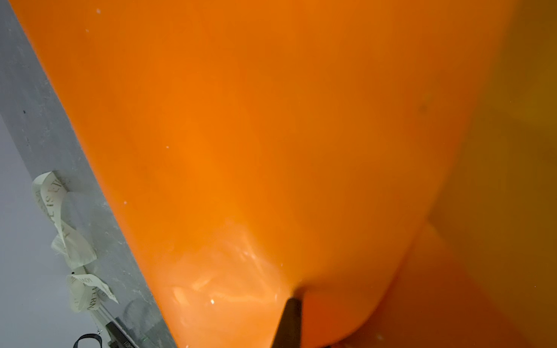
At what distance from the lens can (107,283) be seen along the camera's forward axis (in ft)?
1.236

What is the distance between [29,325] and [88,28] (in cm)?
74.9

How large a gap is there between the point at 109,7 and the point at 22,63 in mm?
175

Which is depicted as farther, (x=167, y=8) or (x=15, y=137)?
(x=15, y=137)

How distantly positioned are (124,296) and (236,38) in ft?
1.178

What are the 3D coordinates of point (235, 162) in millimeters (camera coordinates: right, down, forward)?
(-13, -4, 83)

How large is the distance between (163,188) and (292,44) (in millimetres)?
84

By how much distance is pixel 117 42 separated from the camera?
10.0cm

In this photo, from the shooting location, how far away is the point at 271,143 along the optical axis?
0.236 feet

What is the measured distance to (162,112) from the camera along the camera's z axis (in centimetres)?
9.7

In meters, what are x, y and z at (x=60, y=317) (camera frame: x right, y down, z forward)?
(-0.490, 0.304, 0.630)

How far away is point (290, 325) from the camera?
0.247 ft

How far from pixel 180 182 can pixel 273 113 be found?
56 millimetres

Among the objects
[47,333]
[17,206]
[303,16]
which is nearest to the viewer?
[303,16]

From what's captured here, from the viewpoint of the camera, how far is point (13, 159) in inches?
20.75

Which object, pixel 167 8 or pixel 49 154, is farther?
pixel 49 154

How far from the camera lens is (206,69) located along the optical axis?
0.077m

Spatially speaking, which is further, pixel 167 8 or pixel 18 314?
pixel 18 314

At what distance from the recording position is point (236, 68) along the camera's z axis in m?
0.070

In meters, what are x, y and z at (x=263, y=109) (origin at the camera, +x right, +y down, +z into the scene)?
(-0.004, -0.017, 0.069)

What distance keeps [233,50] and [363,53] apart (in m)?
0.036

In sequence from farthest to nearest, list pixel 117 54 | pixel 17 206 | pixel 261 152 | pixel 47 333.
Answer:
pixel 47 333
pixel 17 206
pixel 117 54
pixel 261 152

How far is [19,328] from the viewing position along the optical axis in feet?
1.917
